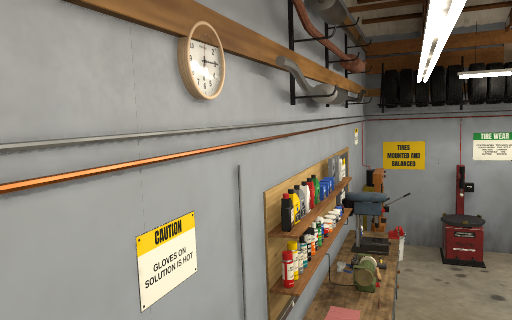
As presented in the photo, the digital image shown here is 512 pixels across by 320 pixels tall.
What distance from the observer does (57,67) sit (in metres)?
0.92

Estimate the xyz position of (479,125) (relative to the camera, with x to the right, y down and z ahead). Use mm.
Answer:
(3714, -573, 6385)

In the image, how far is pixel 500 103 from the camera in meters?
6.24

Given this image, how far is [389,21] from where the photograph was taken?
634.5cm

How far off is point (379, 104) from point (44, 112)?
20.009ft

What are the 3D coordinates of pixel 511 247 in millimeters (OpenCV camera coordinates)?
(4267, 1461, 6416)

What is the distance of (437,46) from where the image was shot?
2210 millimetres

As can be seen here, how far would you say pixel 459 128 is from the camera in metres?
6.50

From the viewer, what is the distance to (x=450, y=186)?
6655 millimetres

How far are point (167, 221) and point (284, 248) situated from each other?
1.33 metres

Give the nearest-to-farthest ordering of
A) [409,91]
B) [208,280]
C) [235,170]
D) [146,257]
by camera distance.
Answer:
[146,257] → [208,280] → [235,170] → [409,91]

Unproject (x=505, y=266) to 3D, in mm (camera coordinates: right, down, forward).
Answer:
(3842, 1640, 5917)

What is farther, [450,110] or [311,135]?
[450,110]

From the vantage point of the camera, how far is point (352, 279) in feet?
11.82

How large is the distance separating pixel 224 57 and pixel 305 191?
1.18m

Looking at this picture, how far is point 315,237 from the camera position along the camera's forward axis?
284.3 centimetres

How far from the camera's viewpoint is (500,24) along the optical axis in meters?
6.11

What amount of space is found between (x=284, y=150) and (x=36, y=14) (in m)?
1.84

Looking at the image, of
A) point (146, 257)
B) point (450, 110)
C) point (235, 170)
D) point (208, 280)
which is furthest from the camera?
point (450, 110)

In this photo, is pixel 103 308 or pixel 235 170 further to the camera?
pixel 235 170

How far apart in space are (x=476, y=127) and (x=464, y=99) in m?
0.51

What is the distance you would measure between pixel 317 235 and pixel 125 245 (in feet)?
6.35
